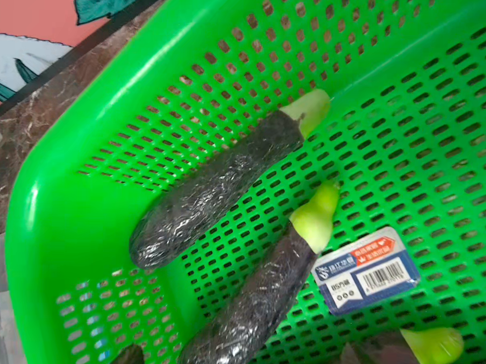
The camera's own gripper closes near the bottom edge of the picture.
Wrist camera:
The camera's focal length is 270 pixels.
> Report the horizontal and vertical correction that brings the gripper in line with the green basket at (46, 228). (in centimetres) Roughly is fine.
11 centimetres left and 1 centimetre up
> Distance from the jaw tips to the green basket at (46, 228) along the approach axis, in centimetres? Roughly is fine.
7 centimetres
